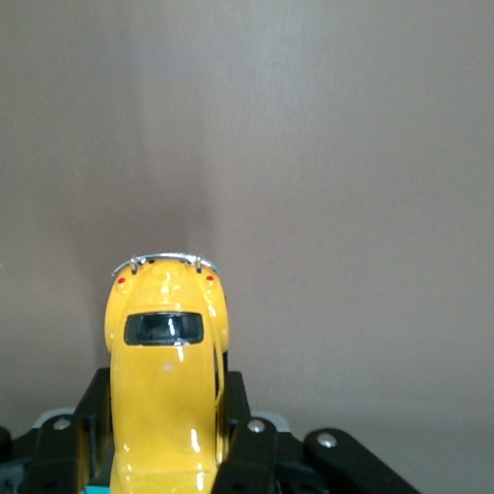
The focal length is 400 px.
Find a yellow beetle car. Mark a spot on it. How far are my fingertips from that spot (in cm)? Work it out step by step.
Where the fingertips would meet: at (171, 393), depth ≈ 16.4 cm
Yellow beetle car: at (167, 337), depth ≈ 13.6 cm
Forward = object depth − fingertip depth = 13.6 − 16.4 = -2.8 cm
Right of the fingertips ≈ 0.0 cm
Down from the fingertips ≈ -3.0 cm
Distance = √(forward² + right² + down²) = √((-2.8)² + 0.0² + (-3.0)²) = 4.1 cm
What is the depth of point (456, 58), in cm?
20.7
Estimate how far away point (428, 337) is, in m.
0.219
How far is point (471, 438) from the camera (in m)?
0.225
